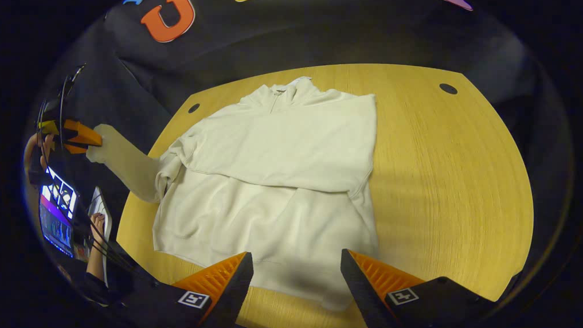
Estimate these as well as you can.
further back: the point at (159, 123) or the point at (418, 77) = point at (159, 123)
Euclidean the point at (191, 153)–the point at (159, 123) (cm) = 65.9
far object the point at (384, 243) vs the point at (191, 153) = point at (191, 153)
